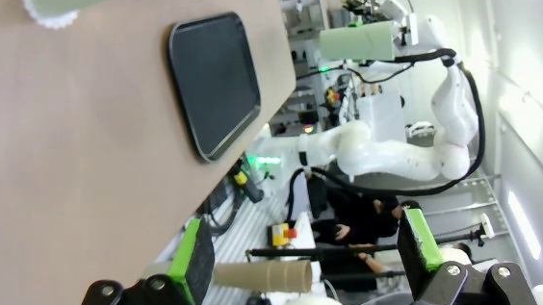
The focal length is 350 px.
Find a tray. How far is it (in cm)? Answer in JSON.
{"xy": [215, 85], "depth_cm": 70.6}
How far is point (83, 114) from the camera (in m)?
0.376
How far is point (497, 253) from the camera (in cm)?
307.4
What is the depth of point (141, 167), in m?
0.463
